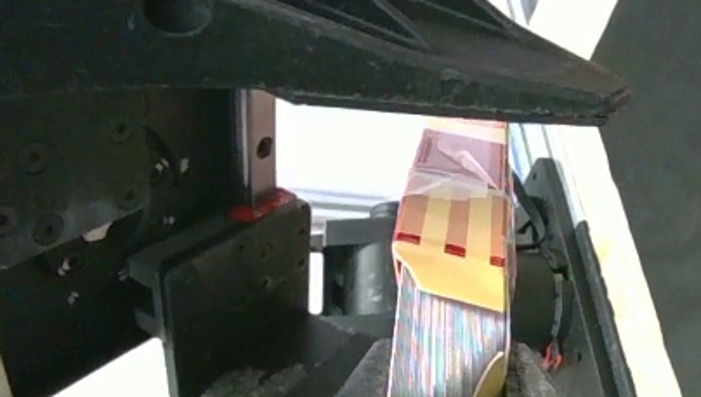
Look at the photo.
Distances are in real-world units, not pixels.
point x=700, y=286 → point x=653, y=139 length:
89 mm.
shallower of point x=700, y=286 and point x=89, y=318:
Point x=89, y=318.
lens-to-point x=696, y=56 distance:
346 mm.
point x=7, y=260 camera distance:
146 mm.
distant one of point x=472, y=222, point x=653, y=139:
Point x=653, y=139.
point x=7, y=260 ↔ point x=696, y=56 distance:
313 mm.
